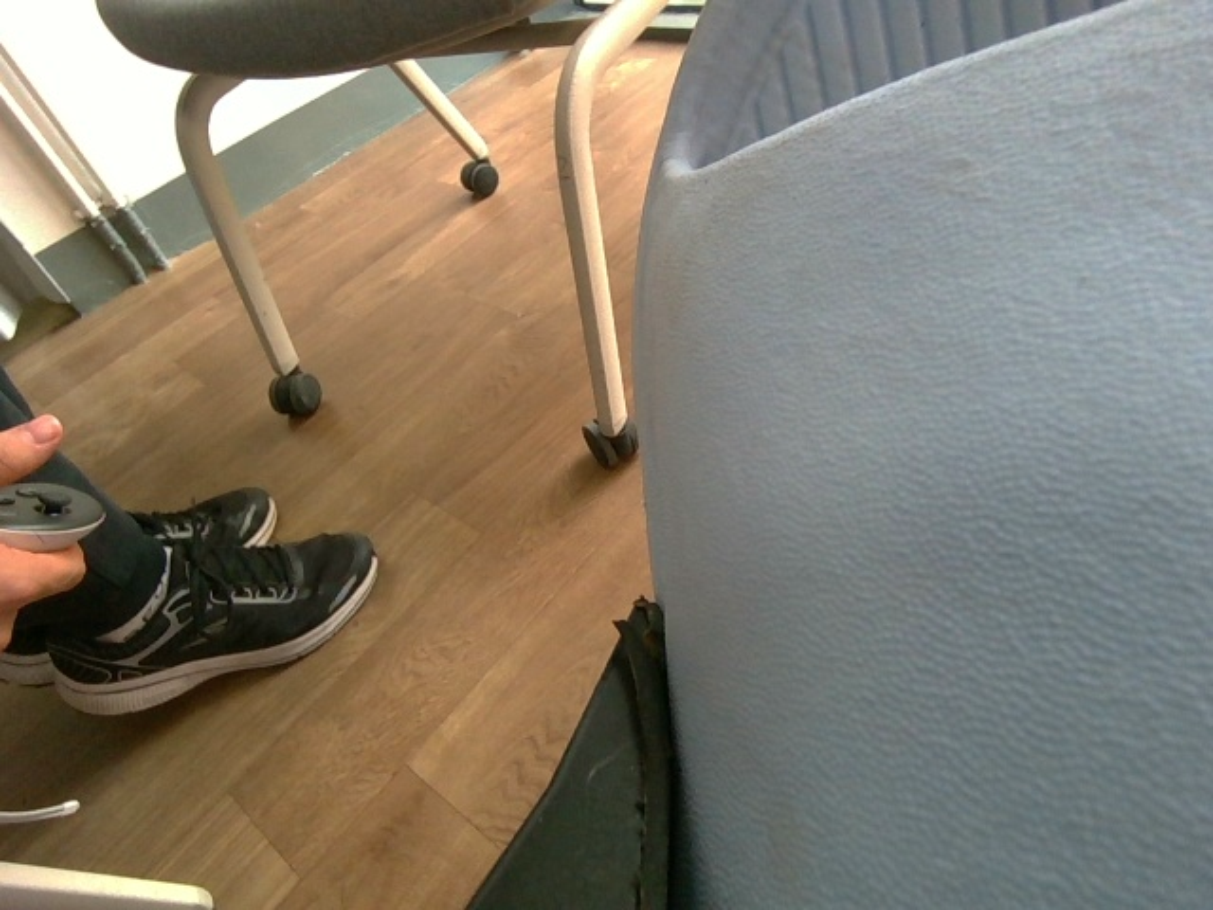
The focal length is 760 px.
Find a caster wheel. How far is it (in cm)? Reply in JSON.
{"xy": [296, 393], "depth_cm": 87.5}
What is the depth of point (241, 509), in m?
0.747
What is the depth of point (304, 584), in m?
0.676
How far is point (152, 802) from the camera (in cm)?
62.2
